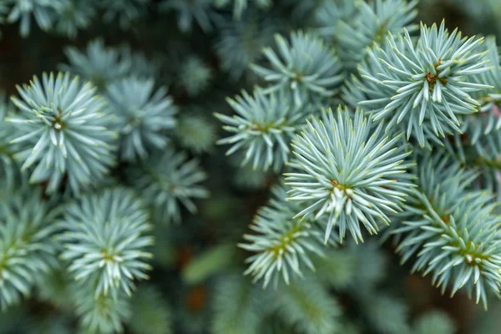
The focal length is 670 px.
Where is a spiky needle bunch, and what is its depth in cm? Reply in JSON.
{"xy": [349, 173], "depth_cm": 23.8}
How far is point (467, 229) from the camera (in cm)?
25.7
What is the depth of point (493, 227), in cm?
25.5
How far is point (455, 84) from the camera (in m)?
0.240
